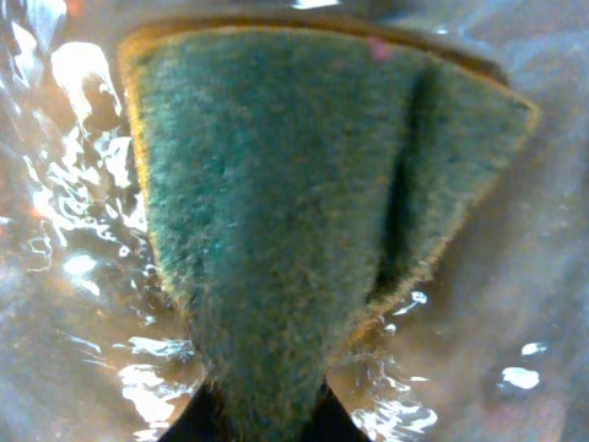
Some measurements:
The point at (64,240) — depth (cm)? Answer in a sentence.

In this image, the depth of the point at (64,240) is roughly 7.2 centimetres.

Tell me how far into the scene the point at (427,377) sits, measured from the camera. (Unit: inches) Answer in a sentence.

In camera coordinates, the point at (427,377) has a depth of 3.4 inches.

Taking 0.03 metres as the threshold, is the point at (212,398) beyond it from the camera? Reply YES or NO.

YES

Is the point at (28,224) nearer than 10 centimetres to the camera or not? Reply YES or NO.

YES

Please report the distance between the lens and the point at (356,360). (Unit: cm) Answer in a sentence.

Relative to the camera, the point at (356,360) sits at a depth of 8.3 centimetres.

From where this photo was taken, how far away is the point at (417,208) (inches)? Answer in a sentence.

The camera sees the point at (417,208) at a depth of 2.7 inches.

